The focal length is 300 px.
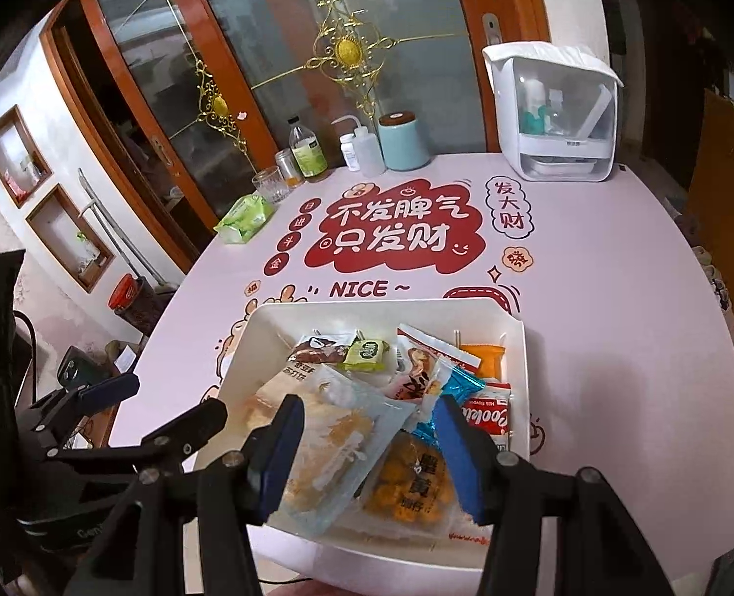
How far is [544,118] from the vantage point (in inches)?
17.04

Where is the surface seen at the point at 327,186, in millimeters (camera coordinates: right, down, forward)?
(-100, -287, 727)

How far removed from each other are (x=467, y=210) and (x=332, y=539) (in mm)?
528

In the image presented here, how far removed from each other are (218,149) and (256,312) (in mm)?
833

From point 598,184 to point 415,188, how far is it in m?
0.426

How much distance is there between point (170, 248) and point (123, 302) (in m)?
0.365

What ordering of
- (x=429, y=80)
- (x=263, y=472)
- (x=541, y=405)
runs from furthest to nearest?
(x=429, y=80) → (x=541, y=405) → (x=263, y=472)

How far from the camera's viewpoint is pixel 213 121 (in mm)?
763

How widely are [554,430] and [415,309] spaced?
19.9 cm

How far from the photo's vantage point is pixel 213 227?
1.150m

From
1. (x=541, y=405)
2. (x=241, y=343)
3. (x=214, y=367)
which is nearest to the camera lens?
(x=541, y=405)

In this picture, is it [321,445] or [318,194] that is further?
[318,194]

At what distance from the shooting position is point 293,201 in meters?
0.728

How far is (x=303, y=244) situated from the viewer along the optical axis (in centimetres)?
57.9

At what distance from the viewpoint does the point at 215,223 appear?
1.130 m

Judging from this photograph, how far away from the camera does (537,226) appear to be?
438 mm

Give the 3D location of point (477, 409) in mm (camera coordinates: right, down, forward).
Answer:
(101, 100, 245)

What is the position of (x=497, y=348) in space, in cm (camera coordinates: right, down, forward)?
(14.4, 5.4, 30.5)

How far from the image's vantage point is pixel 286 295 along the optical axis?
1.619ft

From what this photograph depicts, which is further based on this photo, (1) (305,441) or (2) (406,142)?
(2) (406,142)

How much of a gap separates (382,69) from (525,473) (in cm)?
80.1

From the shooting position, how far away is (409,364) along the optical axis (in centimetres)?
29.6

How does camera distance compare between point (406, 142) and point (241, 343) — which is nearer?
point (241, 343)
